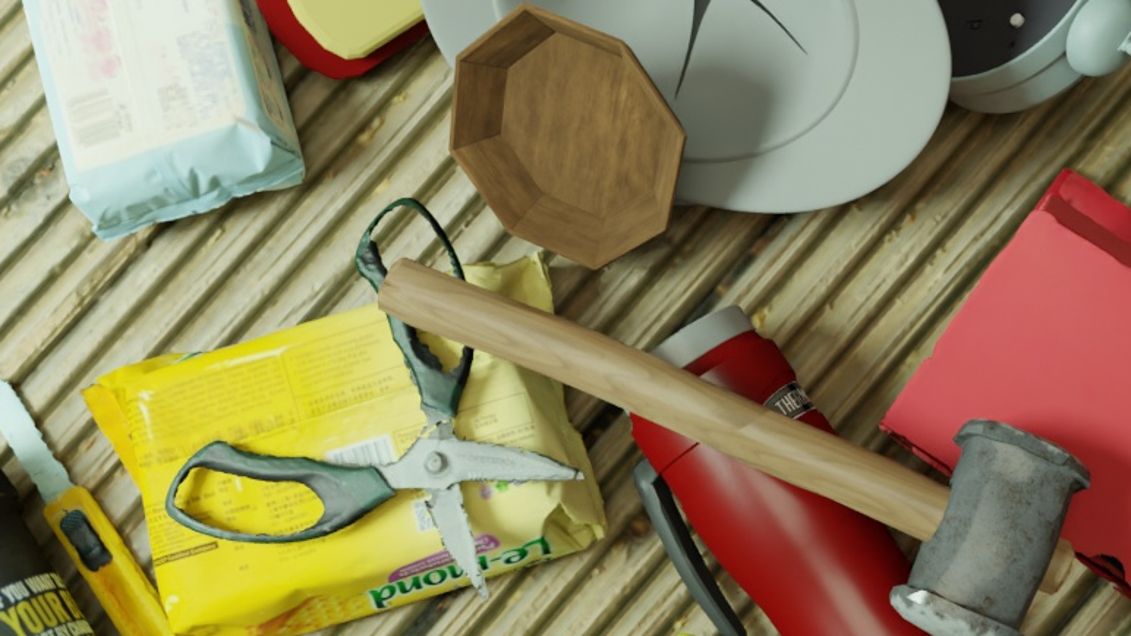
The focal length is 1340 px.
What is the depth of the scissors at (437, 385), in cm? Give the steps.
Opposite edges: (430, 211), (185, 528)
True size parallel to the image plane ~ 19.1 cm
Size in pixels = sqrt((430 - 185)**2 + (528 - 211)**2) = 401 px
Depth = focal length * true size / size in pixels = 1340 * 19.1 / 401 = 63.8 cm
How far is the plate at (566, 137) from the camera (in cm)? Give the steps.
Opposite edges: (491, 28), (645, 243)
True size parallel to the image plane ~ 13.0 cm
Size in pixels = sqrt((645 - 491)**2 + (243 - 28)**2) = 264 px
Depth = focal length * true size / size in pixels = 1340 * 13.0 / 264 = 66.0 cm
